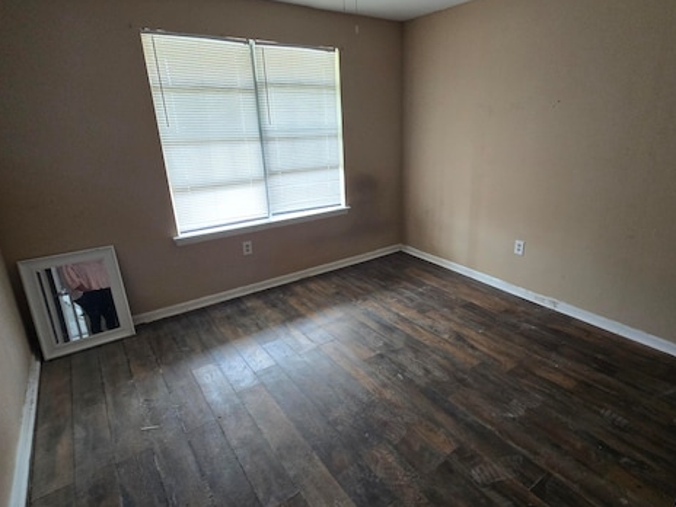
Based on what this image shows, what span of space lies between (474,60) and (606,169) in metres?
1.46

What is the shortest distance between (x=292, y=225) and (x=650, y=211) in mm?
2777

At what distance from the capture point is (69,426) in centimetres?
205

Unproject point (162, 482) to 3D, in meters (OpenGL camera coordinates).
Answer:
(-0.76, -1.00, -1.69)

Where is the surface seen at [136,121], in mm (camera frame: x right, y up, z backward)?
(-1408, 933, -2721)

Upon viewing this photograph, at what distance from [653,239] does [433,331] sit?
5.09ft

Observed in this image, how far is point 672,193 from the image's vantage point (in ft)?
6.96

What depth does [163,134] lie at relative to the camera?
112 inches

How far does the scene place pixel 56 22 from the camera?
237 cm

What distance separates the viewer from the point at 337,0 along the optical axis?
3015 millimetres

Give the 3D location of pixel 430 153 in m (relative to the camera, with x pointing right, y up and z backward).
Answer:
(0.98, 1.04, -3.78)

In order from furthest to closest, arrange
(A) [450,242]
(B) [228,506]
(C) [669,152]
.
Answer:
(A) [450,242] > (C) [669,152] > (B) [228,506]

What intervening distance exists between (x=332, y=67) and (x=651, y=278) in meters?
3.09

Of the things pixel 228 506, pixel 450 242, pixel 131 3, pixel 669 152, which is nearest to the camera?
pixel 228 506

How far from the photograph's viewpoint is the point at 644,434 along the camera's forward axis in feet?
5.60

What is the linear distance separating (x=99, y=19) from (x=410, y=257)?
3.33 m

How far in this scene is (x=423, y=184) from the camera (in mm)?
3974

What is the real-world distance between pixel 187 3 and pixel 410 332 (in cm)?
285

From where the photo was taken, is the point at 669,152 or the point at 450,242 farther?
the point at 450,242

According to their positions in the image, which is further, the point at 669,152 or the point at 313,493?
the point at 669,152

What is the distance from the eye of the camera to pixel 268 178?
134 inches

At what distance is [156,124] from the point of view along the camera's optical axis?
9.16 ft

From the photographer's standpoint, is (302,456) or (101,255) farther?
(101,255)
